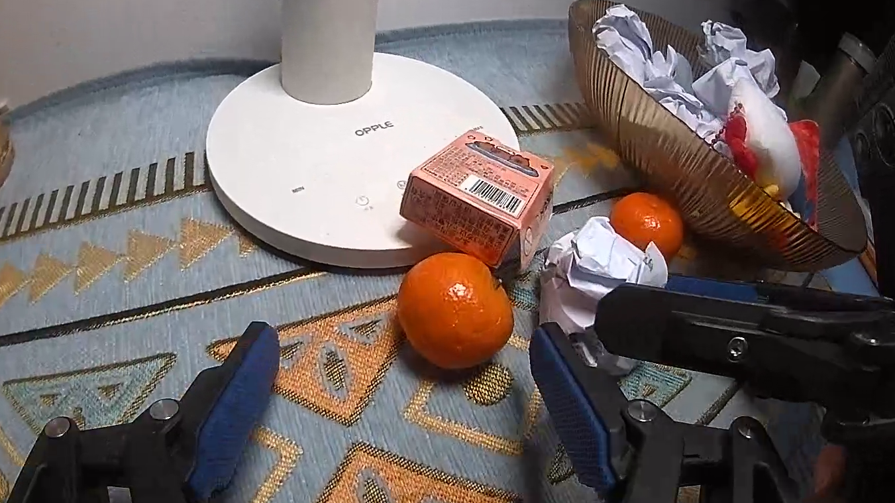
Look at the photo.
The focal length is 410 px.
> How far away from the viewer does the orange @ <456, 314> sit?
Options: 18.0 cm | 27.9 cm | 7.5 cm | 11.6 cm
11.6 cm
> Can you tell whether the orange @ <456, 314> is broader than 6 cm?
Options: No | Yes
No
